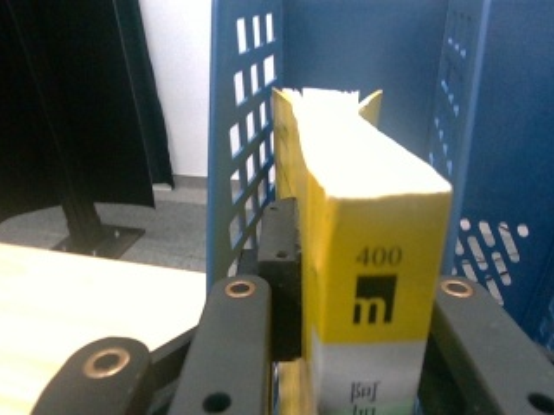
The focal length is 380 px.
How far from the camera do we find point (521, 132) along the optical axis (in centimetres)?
19.0

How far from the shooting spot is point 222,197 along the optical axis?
0.145 meters

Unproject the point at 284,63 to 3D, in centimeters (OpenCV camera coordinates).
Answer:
(0.4, -7.8, 20.3)

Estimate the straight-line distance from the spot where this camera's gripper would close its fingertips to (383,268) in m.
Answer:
0.059

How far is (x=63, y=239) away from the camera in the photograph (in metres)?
1.617

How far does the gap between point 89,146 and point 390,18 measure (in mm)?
1406

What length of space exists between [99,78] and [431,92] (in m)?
1.295

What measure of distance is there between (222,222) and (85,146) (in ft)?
4.665

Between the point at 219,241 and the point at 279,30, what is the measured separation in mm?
115

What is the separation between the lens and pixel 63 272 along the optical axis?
1.393 ft

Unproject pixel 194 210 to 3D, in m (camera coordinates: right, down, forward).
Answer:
(-0.388, 0.012, 1.808)

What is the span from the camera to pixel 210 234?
0.140 meters

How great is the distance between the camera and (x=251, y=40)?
6.19 inches

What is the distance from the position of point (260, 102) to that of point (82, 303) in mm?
313

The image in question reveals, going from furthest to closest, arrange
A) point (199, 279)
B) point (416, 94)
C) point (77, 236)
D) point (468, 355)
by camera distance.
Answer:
1. point (77, 236)
2. point (199, 279)
3. point (416, 94)
4. point (468, 355)

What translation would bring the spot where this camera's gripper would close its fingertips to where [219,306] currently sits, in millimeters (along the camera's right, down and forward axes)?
(-24, 11, -45)

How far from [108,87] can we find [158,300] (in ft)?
3.593

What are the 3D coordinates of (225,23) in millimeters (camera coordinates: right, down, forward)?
(-18, -65, 132)

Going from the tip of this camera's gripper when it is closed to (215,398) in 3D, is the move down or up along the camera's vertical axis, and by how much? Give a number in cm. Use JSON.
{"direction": "down", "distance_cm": 1.9}

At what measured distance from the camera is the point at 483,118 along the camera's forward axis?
0.627 ft

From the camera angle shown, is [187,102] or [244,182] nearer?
[244,182]

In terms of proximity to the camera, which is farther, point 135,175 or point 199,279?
point 135,175

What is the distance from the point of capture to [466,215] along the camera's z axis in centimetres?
22.1

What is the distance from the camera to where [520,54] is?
17.4 cm

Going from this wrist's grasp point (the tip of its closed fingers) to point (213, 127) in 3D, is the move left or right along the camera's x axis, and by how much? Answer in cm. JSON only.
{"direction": "left", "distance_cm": 3.6}

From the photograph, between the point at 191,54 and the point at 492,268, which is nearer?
the point at 492,268

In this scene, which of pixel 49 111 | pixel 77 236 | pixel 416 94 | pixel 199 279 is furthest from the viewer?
pixel 77 236
